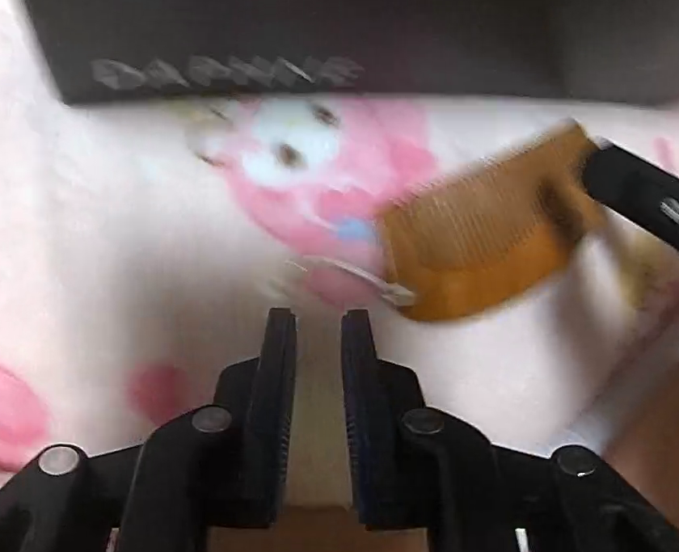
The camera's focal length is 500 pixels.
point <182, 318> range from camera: 13.5 cm
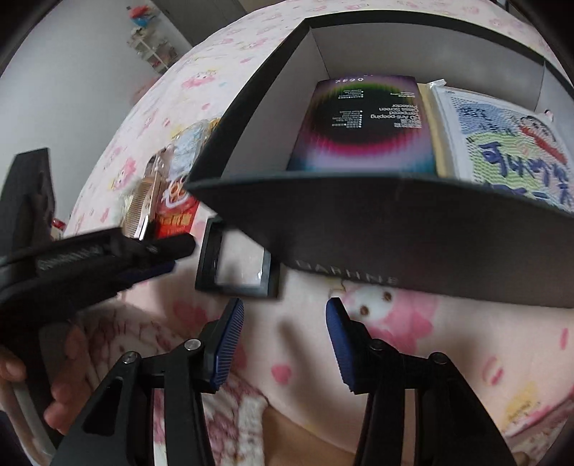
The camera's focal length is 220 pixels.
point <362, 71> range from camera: 18.8 cm
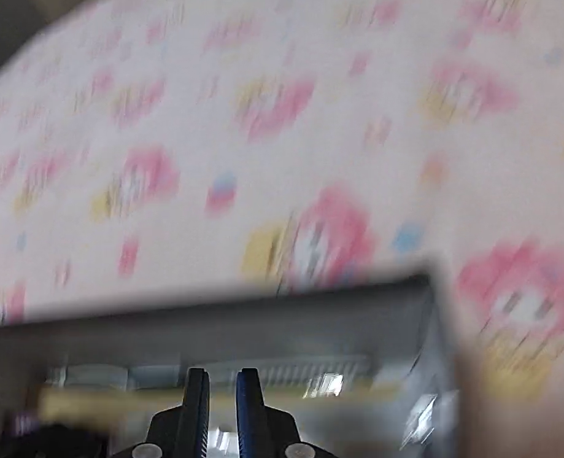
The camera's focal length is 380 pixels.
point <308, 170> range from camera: 30.0 cm
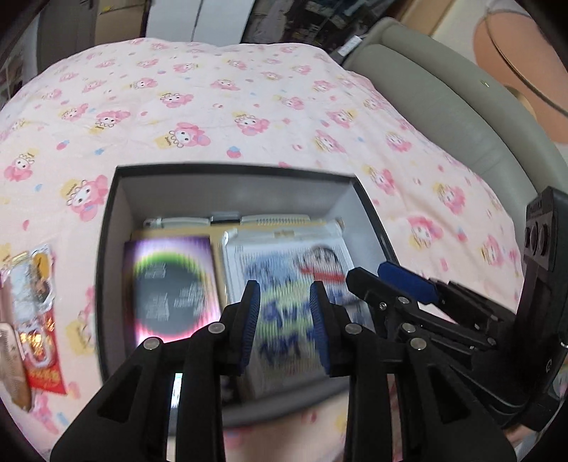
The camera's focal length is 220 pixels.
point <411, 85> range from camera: 71.0 cm
